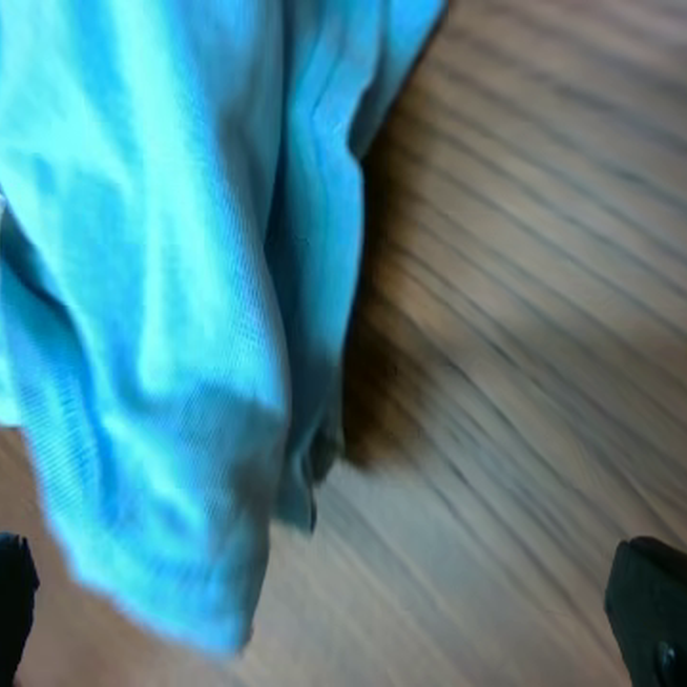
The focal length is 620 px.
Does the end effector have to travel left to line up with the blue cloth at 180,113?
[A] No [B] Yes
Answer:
B
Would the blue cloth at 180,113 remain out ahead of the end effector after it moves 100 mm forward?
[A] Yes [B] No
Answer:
B
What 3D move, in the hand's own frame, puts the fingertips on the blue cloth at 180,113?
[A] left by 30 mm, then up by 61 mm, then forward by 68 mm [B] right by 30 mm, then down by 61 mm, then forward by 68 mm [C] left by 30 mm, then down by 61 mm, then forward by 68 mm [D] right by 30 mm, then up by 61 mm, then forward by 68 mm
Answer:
A
